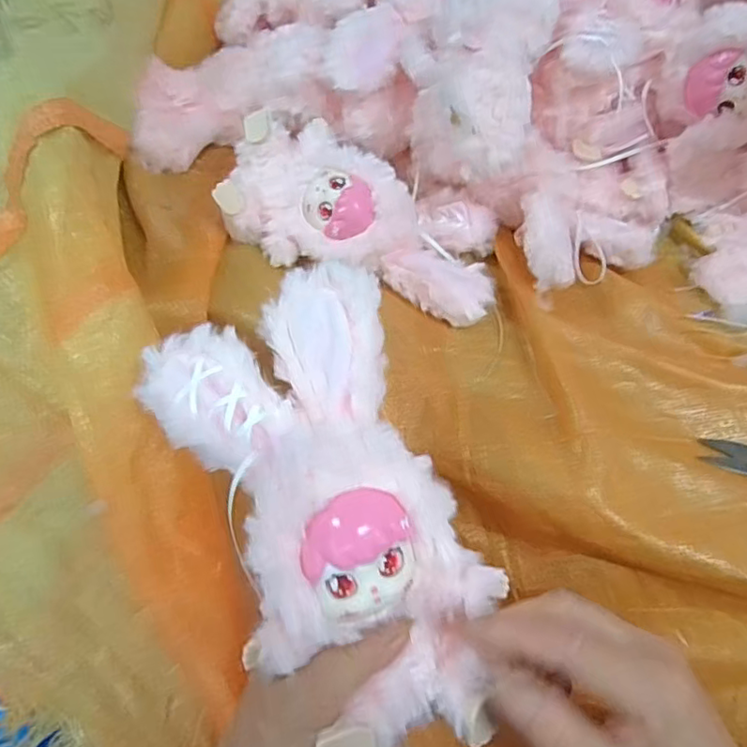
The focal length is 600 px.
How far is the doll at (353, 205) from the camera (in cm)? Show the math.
Endpoints: (234, 149), (486, 314)
Actual size ~ 23.8 cm
Apparent size = sqrt((486 - 234)**2 + (314 - 149)**2) = 301 px
Distance = focal length * actual size / apparent size = 600 * 23.8 / 301 = 47.4 cm
